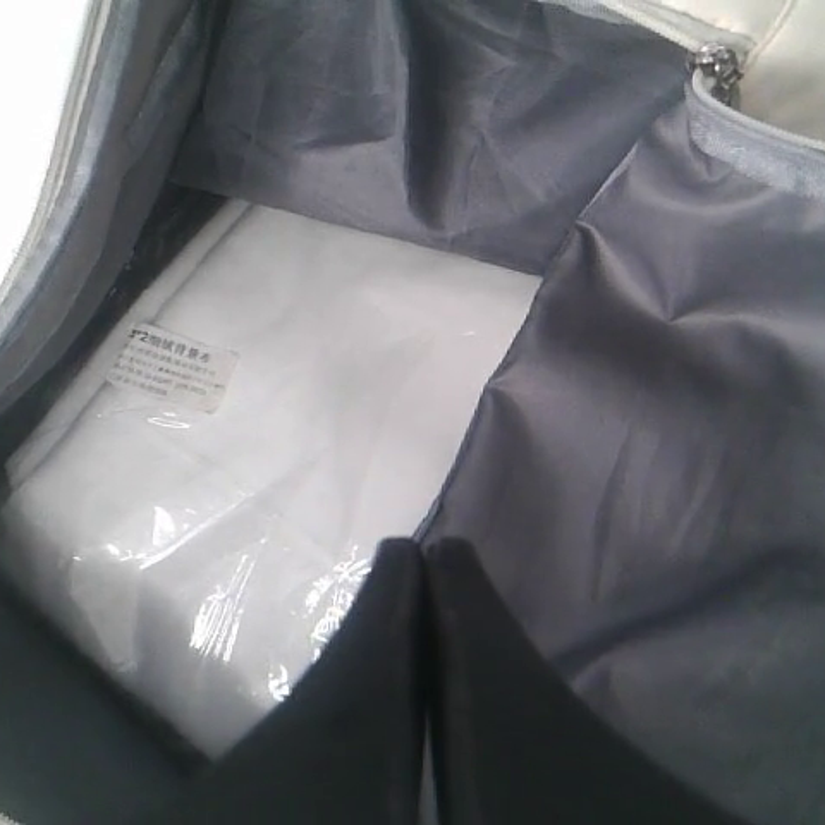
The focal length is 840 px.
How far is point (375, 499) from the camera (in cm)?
33.7
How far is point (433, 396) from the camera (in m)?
0.346
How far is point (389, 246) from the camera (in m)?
0.375
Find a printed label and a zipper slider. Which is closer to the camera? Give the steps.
Printed label: pixel (164, 365), depth ≈ 36.8 cm
Zipper slider: pixel (717, 61), depth ≈ 26.0 cm
Depths: 26.0 < 36.8
Closer to the camera: zipper slider
